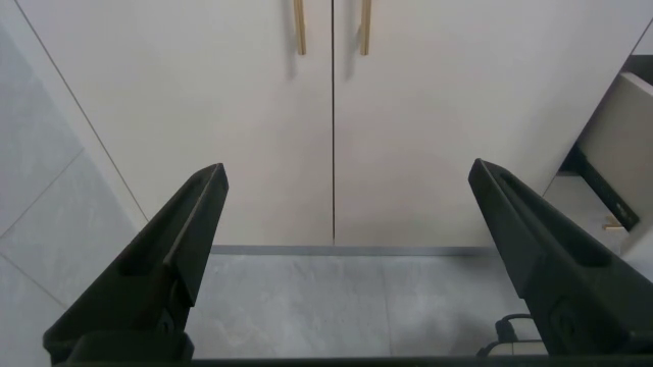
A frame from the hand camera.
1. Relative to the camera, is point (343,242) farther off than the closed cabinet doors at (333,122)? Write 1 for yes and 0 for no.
1
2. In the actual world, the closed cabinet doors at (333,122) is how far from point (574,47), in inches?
Approx. 12.4 inches
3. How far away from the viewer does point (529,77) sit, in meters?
Approx. 0.432 meters
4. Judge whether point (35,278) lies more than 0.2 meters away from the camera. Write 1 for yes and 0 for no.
1
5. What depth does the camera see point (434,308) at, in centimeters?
Approx. 69.3 centimeters
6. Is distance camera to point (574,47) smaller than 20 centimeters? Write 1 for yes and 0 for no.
0
